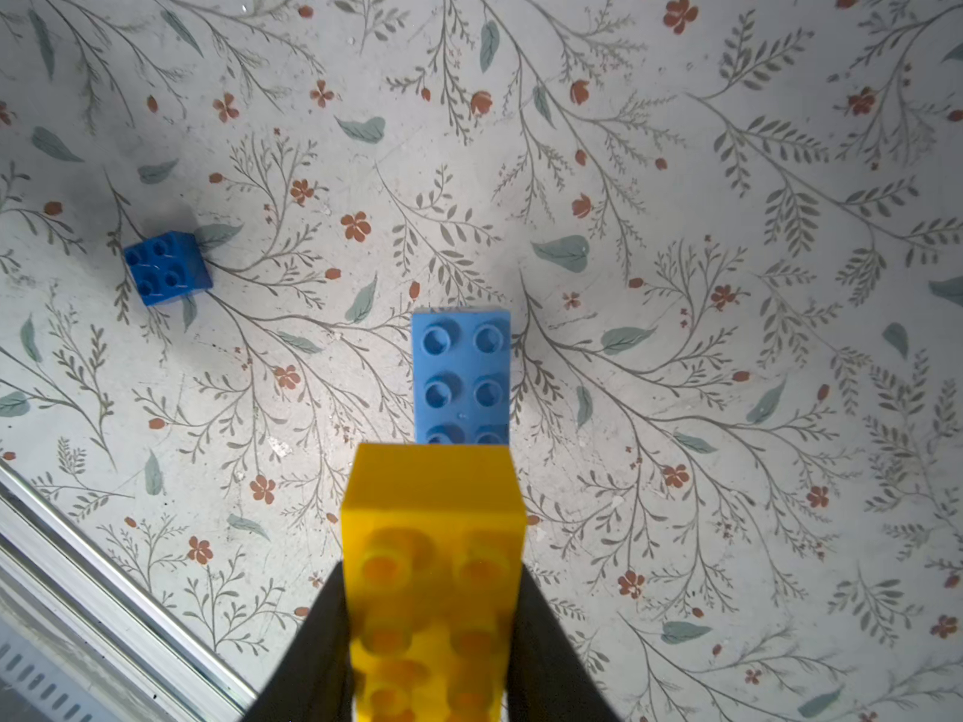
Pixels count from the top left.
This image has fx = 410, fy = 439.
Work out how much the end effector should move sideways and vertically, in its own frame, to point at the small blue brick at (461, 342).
0.3in to the right / 1.3in up.
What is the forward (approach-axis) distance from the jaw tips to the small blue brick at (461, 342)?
About 2.1in.
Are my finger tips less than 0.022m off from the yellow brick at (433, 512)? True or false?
False.
